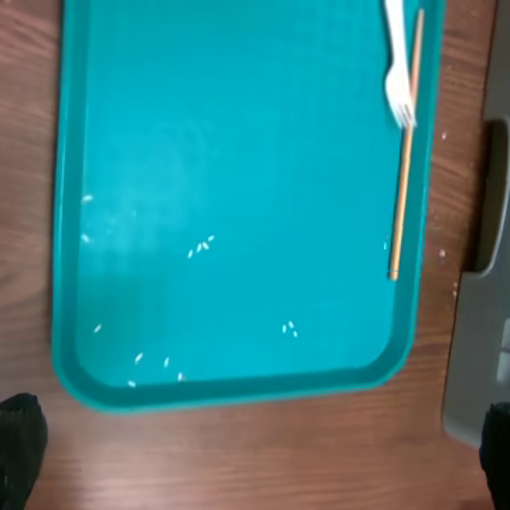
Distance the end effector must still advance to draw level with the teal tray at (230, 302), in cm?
23.2
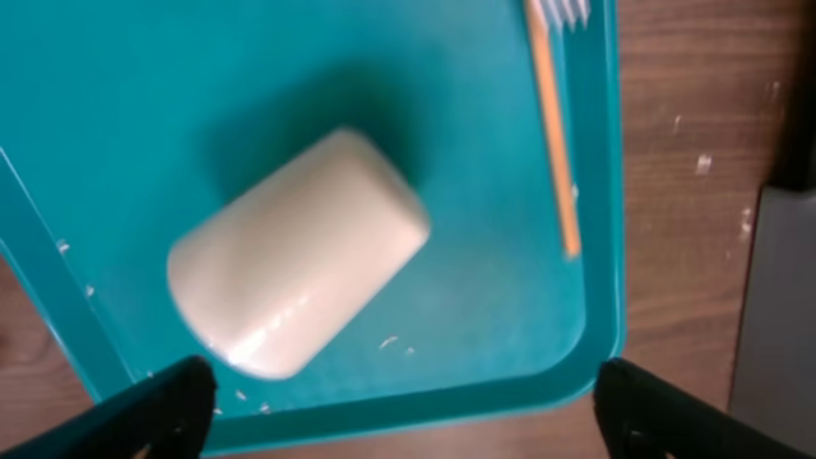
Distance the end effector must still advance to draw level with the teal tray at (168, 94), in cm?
12.3
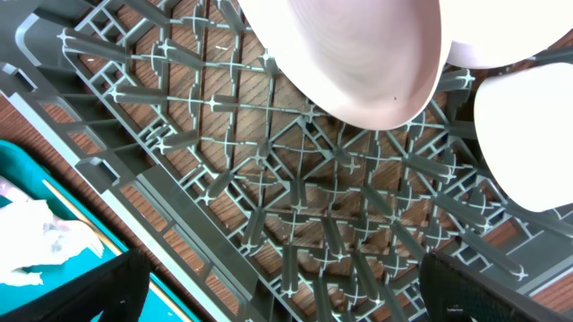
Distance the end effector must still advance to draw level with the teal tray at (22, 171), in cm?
21.5
